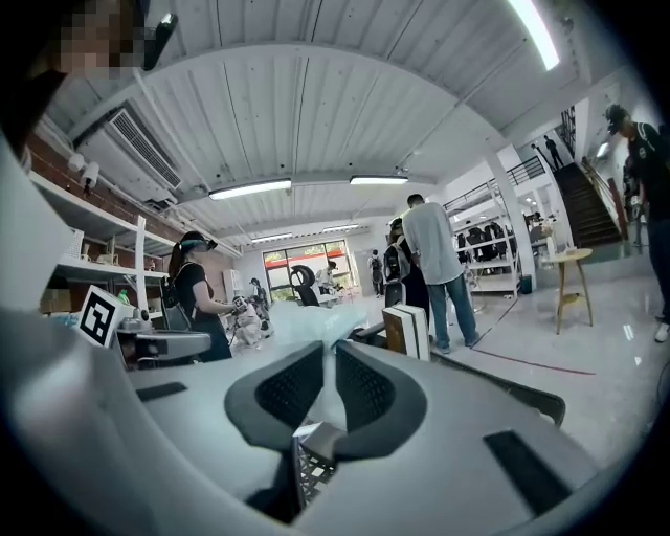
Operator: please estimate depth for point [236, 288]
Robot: approximately 4.29 meters
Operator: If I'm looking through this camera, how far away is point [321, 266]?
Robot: approximately 4.61 meters
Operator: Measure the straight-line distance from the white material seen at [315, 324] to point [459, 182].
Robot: approximately 5.45 meters
